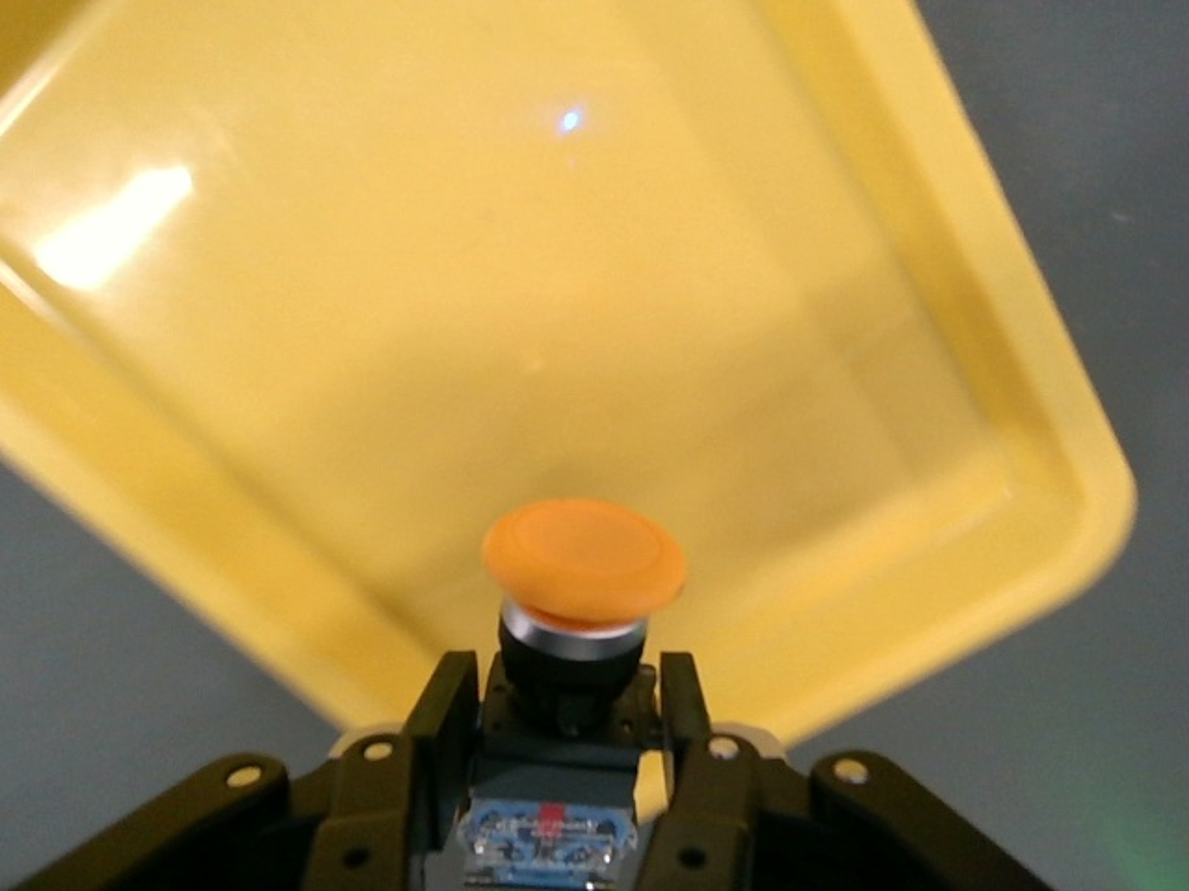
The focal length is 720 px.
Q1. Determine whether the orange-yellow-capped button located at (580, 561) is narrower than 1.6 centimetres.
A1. no

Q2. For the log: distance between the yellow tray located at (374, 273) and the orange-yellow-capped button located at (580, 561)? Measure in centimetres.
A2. 12.5 centimetres

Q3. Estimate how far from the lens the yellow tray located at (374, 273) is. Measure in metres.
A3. 0.213 metres

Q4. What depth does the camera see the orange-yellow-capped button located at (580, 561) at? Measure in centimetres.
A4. 13.4 centimetres

